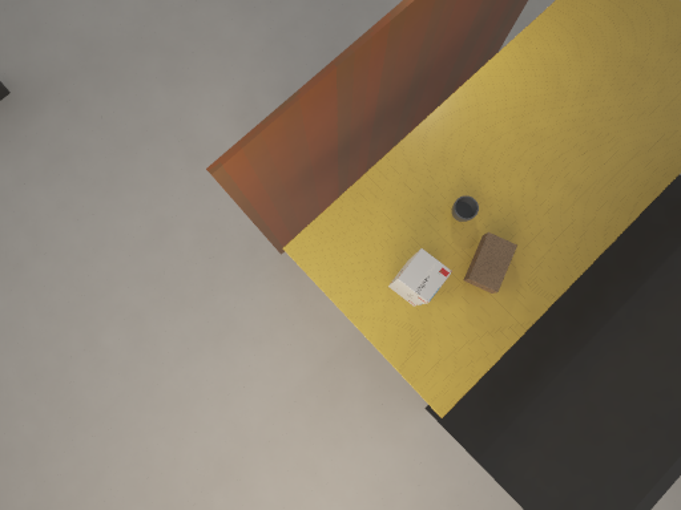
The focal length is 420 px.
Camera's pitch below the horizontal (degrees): 81 degrees
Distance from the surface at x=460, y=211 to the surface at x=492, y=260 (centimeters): 18.0 centimeters
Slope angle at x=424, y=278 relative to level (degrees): 0 degrees
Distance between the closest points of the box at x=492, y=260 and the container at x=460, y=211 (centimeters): 5.8 centimeters
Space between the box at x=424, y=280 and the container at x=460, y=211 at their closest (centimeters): 18.8 centimeters
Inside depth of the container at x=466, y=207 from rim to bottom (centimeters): 3.9 centimeters
